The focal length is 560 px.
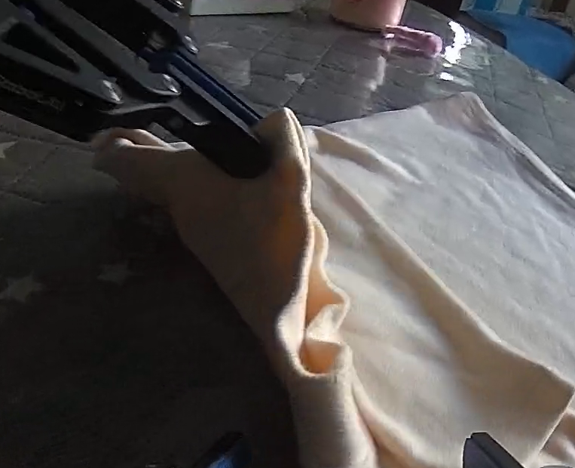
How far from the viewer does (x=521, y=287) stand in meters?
0.281

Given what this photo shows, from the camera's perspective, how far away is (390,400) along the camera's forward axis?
0.198 meters

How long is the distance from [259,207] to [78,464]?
0.361 ft

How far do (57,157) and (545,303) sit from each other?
0.936ft

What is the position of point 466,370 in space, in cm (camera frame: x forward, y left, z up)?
(21.2, -7.1, -5.4)

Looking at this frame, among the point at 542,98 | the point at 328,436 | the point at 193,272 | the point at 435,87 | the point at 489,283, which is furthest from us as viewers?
the point at 542,98

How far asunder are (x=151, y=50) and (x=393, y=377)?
0.153 meters

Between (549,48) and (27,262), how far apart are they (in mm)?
1614

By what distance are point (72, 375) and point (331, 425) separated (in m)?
0.106

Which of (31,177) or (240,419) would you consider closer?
(240,419)

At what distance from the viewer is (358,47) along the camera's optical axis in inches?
21.35

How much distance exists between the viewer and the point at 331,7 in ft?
1.987

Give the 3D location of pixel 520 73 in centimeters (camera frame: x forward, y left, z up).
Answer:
(60.2, -26.6, 19.6)

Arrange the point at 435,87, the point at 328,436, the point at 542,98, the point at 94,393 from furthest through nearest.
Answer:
the point at 542,98 > the point at 435,87 > the point at 94,393 > the point at 328,436

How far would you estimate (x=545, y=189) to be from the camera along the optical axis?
375mm

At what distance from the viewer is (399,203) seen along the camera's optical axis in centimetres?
32.4

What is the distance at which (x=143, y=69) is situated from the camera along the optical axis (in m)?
0.172

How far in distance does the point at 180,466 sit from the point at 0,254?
0.450ft

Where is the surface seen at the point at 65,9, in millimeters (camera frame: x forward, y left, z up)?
(159, 72, 73)

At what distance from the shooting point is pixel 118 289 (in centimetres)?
23.4

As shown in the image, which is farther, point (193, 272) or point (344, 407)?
point (193, 272)

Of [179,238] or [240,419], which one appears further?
[179,238]

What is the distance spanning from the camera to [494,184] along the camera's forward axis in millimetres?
365
